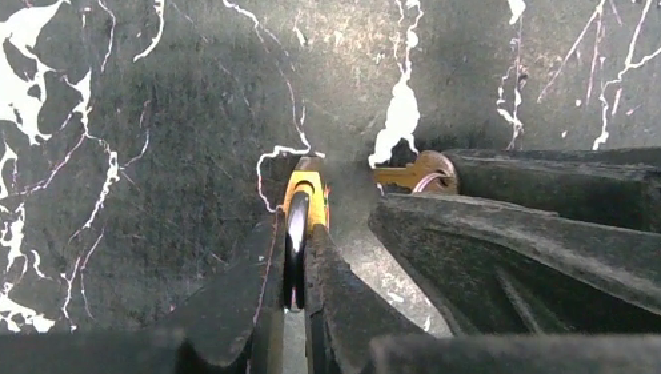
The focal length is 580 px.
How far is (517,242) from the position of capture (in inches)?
4.11

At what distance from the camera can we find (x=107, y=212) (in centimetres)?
18.6

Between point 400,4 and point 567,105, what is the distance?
0.214 feet

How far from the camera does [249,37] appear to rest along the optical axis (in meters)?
0.180

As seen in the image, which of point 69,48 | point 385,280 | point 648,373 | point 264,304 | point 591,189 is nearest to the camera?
point 648,373

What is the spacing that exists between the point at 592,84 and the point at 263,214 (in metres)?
0.118

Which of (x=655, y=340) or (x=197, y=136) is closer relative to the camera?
(x=655, y=340)

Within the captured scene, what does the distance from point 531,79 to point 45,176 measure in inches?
6.37

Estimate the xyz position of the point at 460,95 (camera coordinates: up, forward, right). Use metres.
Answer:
(0.030, 0.190, 0.042)

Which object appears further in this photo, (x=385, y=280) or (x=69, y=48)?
(x=385, y=280)

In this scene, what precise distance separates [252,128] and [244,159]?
0.034ft

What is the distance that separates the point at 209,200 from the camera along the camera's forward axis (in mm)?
189

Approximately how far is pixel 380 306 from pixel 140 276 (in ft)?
0.409

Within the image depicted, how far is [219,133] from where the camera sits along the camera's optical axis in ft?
0.607

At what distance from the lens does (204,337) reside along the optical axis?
7.6cm

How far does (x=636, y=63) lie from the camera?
0.635ft

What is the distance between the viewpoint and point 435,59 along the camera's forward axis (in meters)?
0.187

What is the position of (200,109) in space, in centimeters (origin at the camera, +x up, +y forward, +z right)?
(2.5, 18.3, -4.2)

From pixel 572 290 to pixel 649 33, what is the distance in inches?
5.36

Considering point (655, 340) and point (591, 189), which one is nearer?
point (655, 340)

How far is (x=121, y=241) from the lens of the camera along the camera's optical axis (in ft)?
0.619

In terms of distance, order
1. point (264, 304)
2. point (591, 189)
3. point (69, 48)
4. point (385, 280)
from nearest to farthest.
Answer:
1. point (264, 304)
2. point (591, 189)
3. point (69, 48)
4. point (385, 280)

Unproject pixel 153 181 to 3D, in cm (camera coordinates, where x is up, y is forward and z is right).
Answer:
(0.2, 18.6, -5.8)
